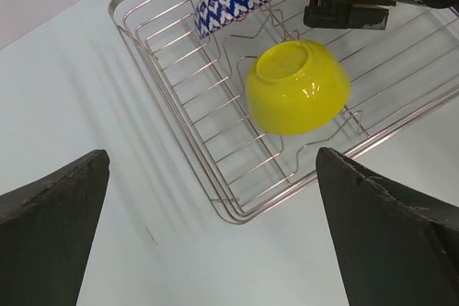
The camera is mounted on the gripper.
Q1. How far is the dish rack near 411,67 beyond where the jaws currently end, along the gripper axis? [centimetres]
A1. 25.3

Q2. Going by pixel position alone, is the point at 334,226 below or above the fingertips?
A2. below

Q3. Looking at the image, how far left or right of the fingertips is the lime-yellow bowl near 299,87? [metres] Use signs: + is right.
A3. 0.083

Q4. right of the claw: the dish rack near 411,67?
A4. yes

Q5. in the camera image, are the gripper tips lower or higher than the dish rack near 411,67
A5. lower

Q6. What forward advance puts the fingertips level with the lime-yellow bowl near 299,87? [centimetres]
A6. 15.8

